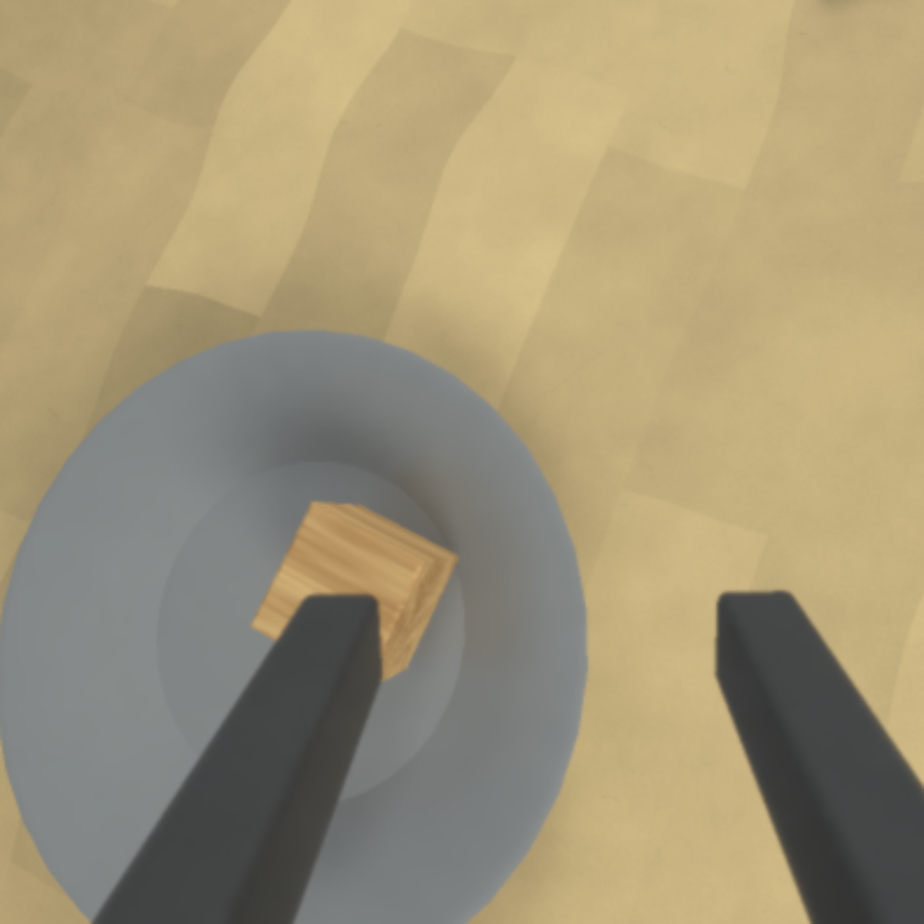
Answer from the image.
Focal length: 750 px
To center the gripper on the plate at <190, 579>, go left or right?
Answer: left
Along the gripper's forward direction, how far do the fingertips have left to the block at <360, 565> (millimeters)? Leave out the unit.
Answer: 76
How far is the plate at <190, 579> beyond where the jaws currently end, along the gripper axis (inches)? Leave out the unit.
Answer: 4.6
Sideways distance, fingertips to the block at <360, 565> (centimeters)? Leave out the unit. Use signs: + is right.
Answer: -4.7
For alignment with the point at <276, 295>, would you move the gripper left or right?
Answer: left
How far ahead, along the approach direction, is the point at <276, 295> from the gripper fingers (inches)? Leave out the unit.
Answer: 6.0
